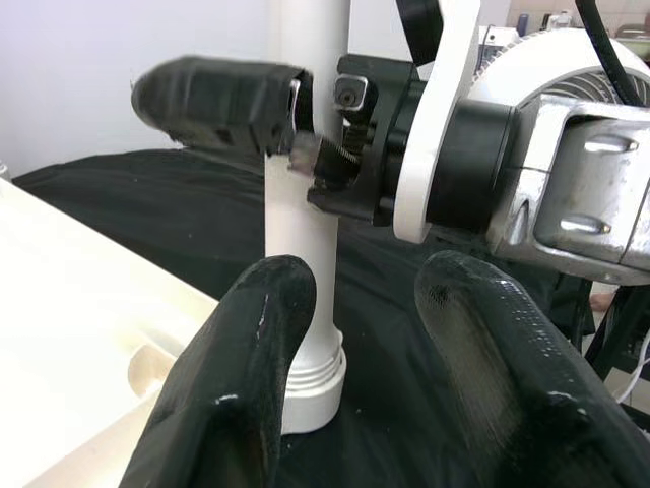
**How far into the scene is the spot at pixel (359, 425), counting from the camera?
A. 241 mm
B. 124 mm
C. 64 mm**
A

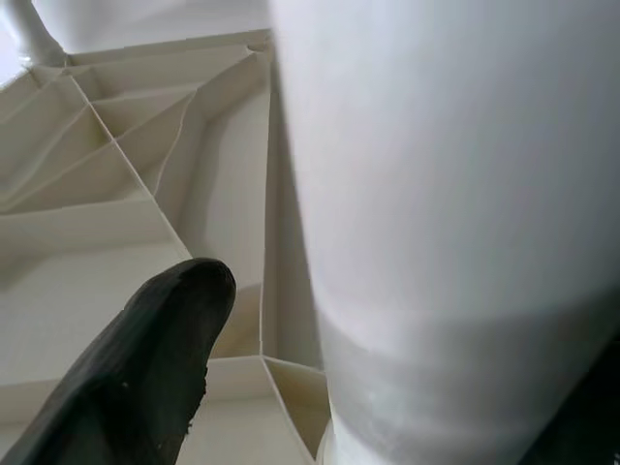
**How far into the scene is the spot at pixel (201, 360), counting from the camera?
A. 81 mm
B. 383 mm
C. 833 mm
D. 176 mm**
A

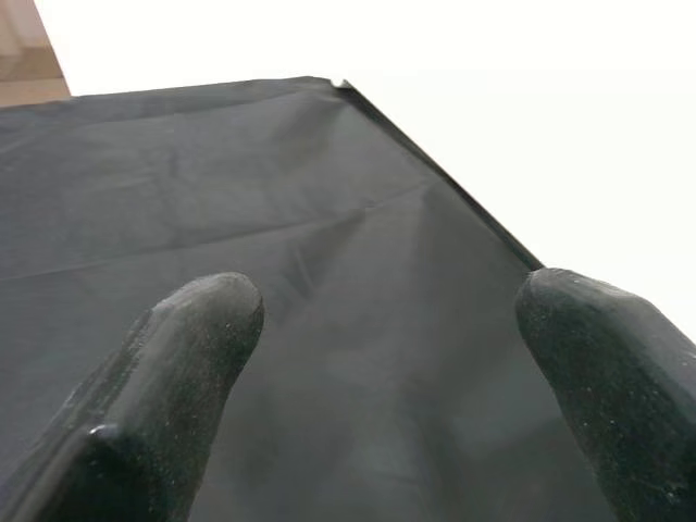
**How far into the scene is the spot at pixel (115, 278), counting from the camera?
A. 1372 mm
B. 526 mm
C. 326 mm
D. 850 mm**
C

